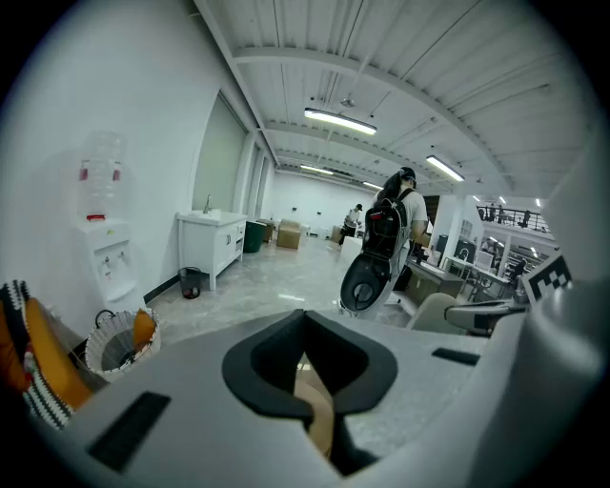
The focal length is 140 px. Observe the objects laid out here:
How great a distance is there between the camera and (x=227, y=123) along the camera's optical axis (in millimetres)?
1858

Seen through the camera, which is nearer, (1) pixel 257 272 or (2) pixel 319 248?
(1) pixel 257 272

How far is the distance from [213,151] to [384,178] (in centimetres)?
520.3

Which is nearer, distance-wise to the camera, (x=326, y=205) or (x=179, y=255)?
(x=179, y=255)

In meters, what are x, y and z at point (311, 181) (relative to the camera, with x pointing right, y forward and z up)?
(0.268, 4.854, 2.125)

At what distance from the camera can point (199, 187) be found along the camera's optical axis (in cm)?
170.9

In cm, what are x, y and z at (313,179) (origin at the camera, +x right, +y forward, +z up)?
(33.5, 483.5, 219.0)

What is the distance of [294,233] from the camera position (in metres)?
3.71

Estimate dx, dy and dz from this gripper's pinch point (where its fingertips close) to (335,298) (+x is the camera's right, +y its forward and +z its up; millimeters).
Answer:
(414, 1731, -714)

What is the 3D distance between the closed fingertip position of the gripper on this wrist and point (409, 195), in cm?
125.1

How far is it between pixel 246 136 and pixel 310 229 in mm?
3500

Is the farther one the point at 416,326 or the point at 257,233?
the point at 257,233

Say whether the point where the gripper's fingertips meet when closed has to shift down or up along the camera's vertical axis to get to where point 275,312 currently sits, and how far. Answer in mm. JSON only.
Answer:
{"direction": "down", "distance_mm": 670}

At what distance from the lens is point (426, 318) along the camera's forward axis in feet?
1.85

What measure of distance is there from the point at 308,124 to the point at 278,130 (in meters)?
0.67

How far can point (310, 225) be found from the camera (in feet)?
16.98

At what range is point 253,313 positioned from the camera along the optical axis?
1295 mm

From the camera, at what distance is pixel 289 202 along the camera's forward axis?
5.01 m

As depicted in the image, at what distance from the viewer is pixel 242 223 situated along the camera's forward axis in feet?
6.93

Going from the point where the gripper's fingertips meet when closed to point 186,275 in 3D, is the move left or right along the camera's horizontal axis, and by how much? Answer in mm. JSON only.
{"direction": "left", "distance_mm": 1287}

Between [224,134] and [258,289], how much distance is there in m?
2.52

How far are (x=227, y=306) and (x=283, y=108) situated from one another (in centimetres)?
333.5

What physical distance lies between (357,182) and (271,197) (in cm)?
312.5

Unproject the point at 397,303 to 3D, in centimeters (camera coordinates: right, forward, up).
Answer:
(144.8, 188.8, -95.1)

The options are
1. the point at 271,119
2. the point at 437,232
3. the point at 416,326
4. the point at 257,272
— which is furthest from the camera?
the point at 437,232

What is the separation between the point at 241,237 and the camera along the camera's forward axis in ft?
7.24

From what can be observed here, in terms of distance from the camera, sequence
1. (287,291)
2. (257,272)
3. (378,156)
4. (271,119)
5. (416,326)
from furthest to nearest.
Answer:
(378,156) > (271,119) > (257,272) > (287,291) > (416,326)
